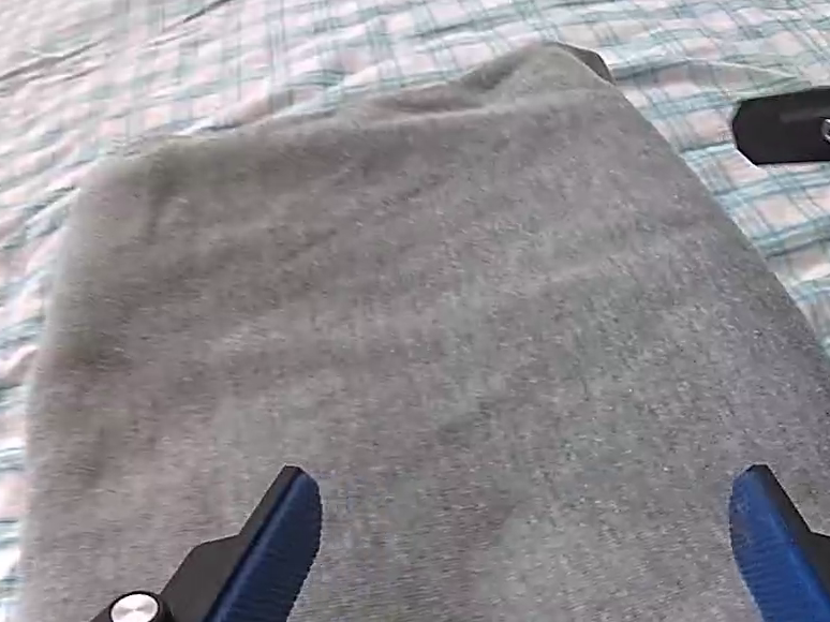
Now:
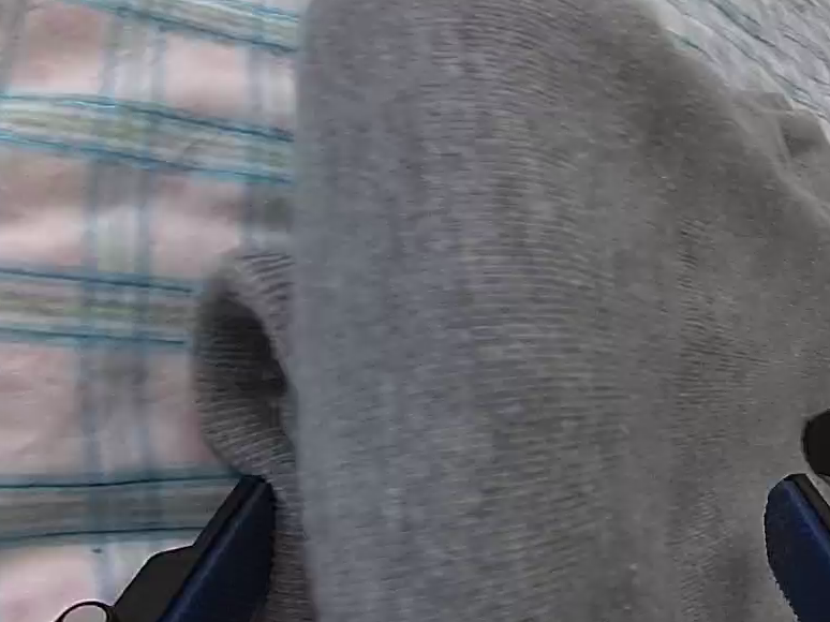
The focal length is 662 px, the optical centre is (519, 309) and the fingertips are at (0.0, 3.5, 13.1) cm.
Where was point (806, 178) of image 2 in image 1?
[497, 103]
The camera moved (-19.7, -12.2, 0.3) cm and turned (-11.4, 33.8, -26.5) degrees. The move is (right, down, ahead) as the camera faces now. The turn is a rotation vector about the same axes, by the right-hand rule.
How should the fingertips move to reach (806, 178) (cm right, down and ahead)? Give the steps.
Match in image 1: (497, 103)
Lens distortion: noticeable, but triangulation still works here
Corrected for the turn = (497, 103) rotated by (11.4, -33.8, 26.5) degrees = (209, -195)
Parallax in x = 209 - 806 = -597 px
Pixels from centre = 209 - 519 = -310 px
Depth = (focal length × move right - pixels from centre × move ahead) / parallax = (662 × (-19.7) - (-310) × 0.3) / (-597) = (-13041.4 - (-93)) / (-597) = -12948.4 / (-597) = 21.7 cm
Right of the camera ≈ 10.2 cm
Down from the camera ≈ -4.6 cm
From the fingertips = (right, down, depth) - fingertips = (10.2, -4.6, 21.7) - (0.0, 3.5, 13.1) = (10.2, -8.1, 8.6) cm
Between the fingers? no
